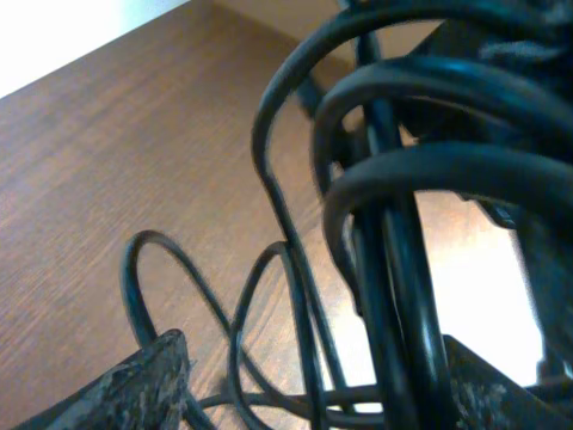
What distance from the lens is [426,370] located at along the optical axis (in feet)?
0.252

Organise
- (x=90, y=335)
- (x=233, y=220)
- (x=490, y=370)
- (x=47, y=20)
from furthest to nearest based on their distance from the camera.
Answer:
(x=47, y=20), (x=233, y=220), (x=90, y=335), (x=490, y=370)

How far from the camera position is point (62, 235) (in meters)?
0.409

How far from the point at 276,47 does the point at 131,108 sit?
0.325 metres

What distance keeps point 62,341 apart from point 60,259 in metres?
0.084

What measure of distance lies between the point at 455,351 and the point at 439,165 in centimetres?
4.5

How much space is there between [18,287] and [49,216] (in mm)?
82

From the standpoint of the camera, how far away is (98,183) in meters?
0.459

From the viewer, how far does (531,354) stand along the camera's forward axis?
43.4cm

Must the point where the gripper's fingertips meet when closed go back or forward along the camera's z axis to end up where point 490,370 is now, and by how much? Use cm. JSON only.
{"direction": "back", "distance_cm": 2.5}

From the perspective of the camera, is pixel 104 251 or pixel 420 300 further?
pixel 104 251

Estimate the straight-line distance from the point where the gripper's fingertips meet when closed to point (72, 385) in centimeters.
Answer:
31.2

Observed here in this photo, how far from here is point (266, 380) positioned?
0.358m

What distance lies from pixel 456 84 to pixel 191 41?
0.713 metres

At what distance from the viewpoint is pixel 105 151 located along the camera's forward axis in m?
0.492

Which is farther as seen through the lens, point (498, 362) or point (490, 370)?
point (498, 362)

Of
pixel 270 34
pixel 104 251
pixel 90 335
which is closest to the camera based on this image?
pixel 90 335

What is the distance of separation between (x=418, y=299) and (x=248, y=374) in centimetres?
31.6

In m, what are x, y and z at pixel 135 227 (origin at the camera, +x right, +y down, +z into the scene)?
(-0.162, 0.014, 0.432)

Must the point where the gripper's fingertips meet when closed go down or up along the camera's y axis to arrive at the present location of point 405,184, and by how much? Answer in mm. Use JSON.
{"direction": "up", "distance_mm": 39}

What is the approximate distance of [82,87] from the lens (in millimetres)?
555

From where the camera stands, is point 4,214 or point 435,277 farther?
point 435,277

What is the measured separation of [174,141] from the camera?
1.728 ft

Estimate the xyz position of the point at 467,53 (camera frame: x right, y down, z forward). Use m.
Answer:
(0.035, -0.031, 0.072)

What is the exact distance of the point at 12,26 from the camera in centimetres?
48.3

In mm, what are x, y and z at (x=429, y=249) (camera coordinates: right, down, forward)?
(191, 45, 503)

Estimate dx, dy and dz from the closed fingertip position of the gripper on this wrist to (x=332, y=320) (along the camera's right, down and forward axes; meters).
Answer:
(0.043, 0.079, 0.315)
